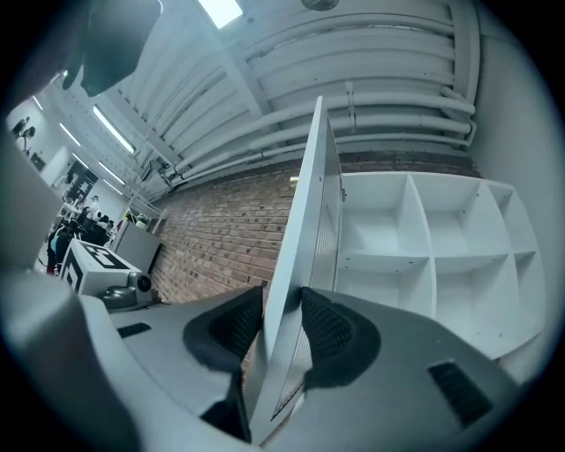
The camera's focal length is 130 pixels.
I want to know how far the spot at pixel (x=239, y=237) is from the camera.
37.4 inches
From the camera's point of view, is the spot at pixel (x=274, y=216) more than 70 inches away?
no
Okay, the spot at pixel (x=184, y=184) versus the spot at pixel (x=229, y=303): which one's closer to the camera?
the spot at pixel (x=229, y=303)
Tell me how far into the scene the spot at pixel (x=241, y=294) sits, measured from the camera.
3.3 inches
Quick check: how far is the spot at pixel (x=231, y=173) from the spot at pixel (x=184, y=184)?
57.3 inches
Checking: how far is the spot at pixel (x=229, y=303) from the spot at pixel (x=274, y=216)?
33.7 inches
